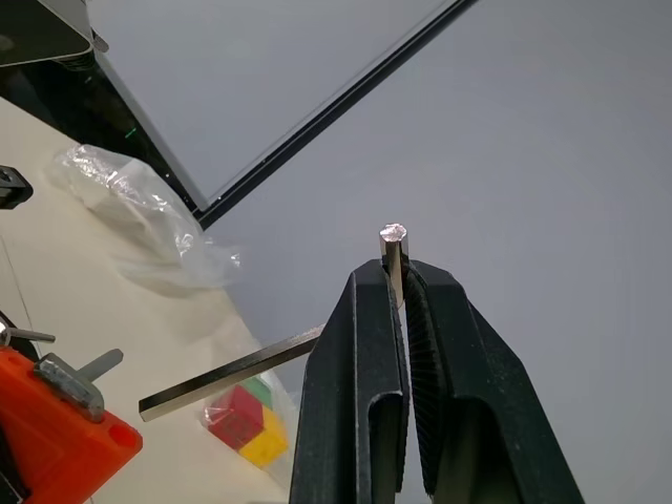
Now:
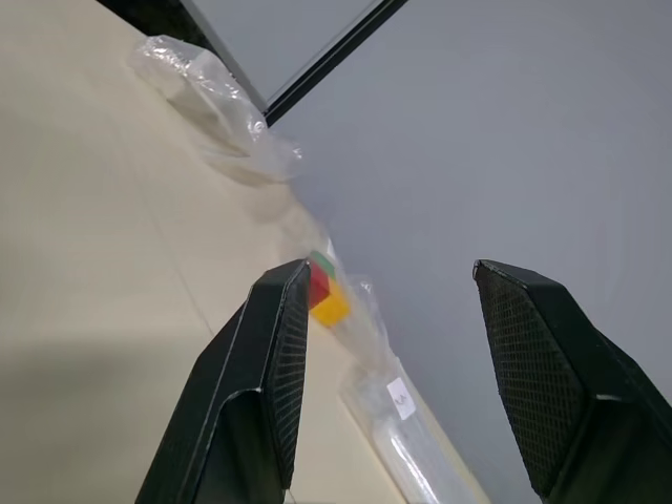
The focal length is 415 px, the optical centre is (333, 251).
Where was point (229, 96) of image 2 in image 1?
[156, 207]
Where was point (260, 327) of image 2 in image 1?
on the gripper
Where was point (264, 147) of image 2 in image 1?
[195, 256]
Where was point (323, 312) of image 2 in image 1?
[256, 450]
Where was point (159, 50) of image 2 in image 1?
[80, 161]
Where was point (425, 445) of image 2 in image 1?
out of view
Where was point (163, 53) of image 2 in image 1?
[84, 163]
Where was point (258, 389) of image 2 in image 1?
on the gripper
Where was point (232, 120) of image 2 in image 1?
[160, 230]
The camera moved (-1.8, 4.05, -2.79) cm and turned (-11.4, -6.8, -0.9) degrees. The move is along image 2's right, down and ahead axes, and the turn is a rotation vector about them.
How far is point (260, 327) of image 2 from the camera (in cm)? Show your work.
Same point in image 1: it moves with the camera, so can't triangulate
Depth ≈ 6.9 cm
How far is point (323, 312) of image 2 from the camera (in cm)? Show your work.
Same point in image 1: (256, 450)
Lens distortion: small
Without the rotation = (256, 450) rotated by (11.4, 6.8, 0.9) degrees = (308, 353)
Disparity in y = 353 - 312 = 41 px
Pixels from centre = 353 - 251 = 102 px
Depth = (focal length · move down - pixels from centre · move ahead) / disparity = (415 · 4.05 - 102 · (-2.79)) / 41 = (1680.75 - (-284.58)) / 41 = 1965.33 / 41 = 47.9 cm
